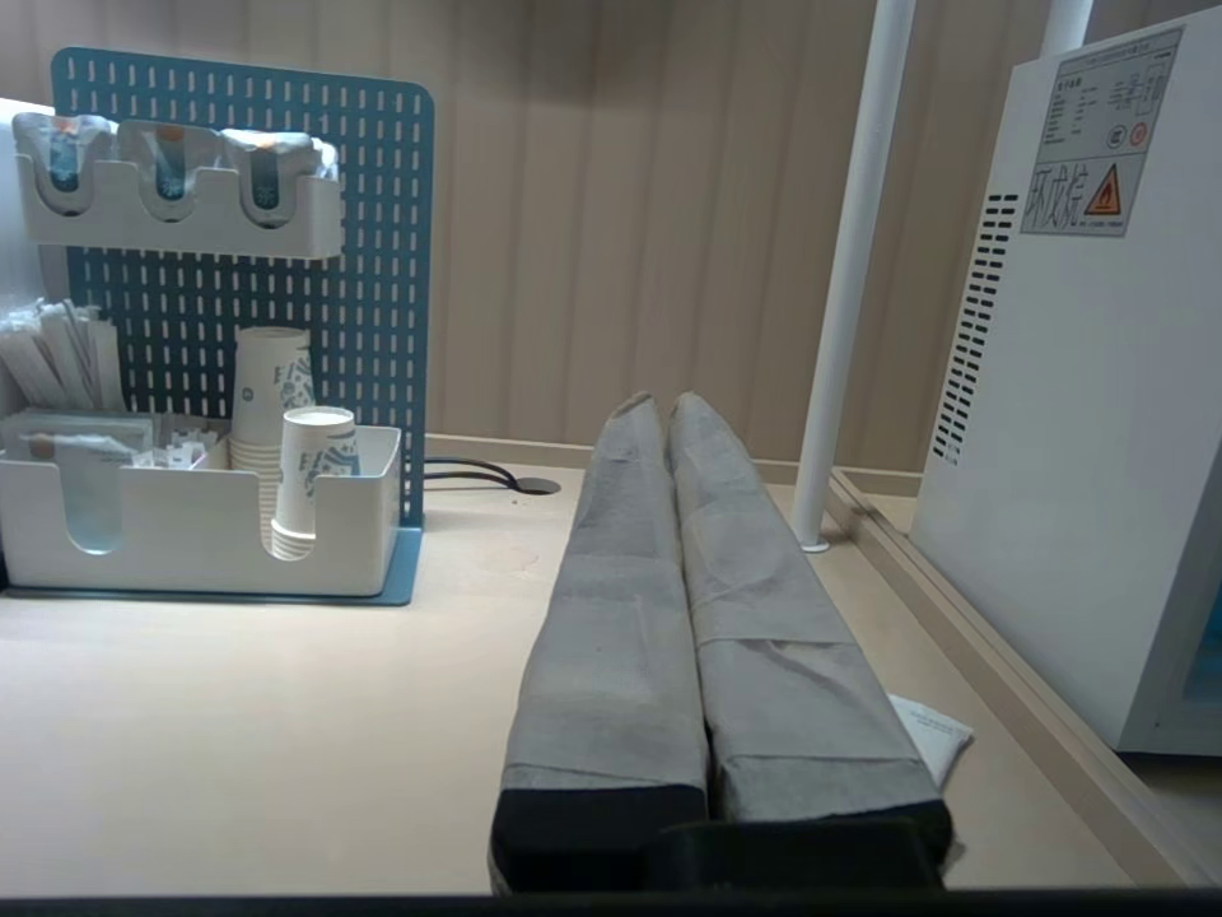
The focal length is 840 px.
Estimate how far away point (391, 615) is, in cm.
63.7
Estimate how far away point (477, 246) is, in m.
0.954
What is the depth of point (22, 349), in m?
0.609
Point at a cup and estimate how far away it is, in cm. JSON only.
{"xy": [317, 437], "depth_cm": 61.7}
